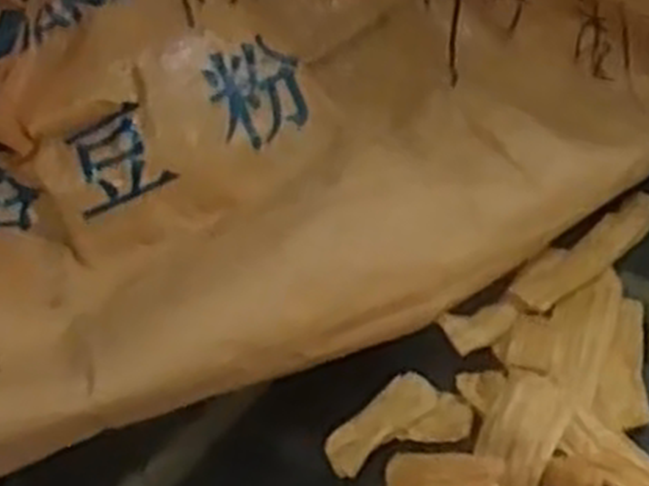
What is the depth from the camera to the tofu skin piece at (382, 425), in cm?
44.2
